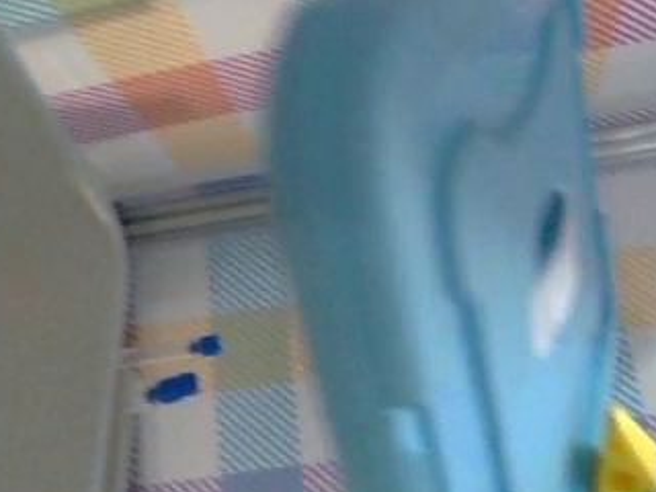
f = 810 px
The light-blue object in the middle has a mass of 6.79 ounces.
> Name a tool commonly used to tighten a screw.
A screwdriver
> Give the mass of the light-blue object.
6.79 ounces
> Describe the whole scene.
A large, blurry light-blue object fills the middle of the view, in front of a multicoloured checked surface. A smooth grey shape is at the left edge, with two small dark-blue pieces near it. Part of something yellow shows in the lower right corner.
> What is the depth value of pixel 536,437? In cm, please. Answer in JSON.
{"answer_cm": 24.1}
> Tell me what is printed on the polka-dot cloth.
The cloth is checked, not polka-dot.
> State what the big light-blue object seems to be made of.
It seems to be made of smooth, slightly shiny plastic.
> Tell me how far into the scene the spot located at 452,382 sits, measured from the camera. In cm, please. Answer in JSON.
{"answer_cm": 17.2}
